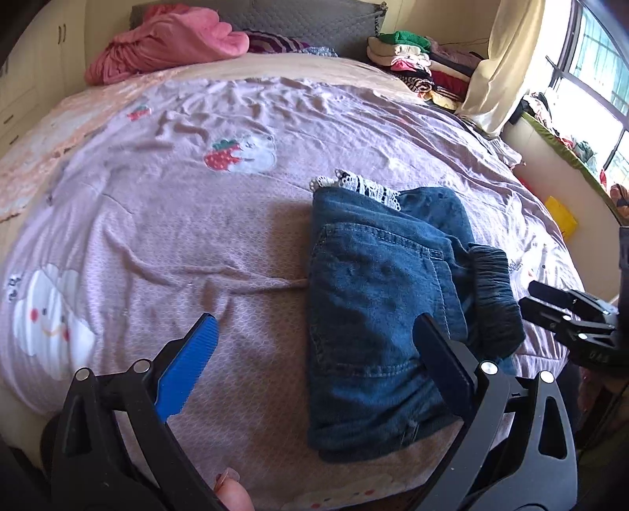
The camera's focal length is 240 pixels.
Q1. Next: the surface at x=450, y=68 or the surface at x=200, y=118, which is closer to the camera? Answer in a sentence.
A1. It looks like the surface at x=200, y=118 is nearer.

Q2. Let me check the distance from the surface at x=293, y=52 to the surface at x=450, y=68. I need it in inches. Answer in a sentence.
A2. My estimate is 45.2 in.

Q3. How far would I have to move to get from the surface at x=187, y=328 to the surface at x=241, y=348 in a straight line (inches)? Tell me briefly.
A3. Around 1.6 in, point to point.

